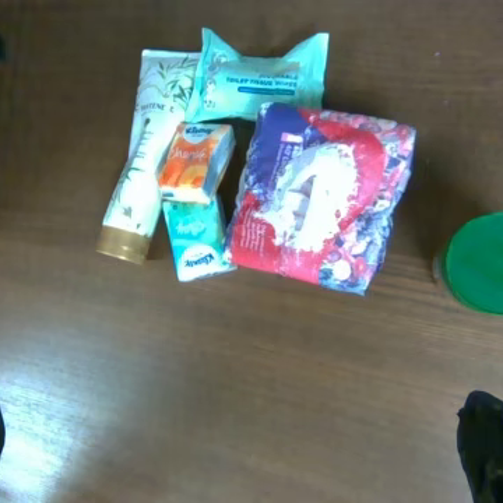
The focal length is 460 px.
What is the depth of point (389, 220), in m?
0.337
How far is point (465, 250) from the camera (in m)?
0.289
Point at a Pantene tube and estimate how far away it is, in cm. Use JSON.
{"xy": [168, 67], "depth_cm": 44.0}
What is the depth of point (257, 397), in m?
0.412
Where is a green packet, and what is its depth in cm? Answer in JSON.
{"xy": [243, 83], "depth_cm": 38.8}
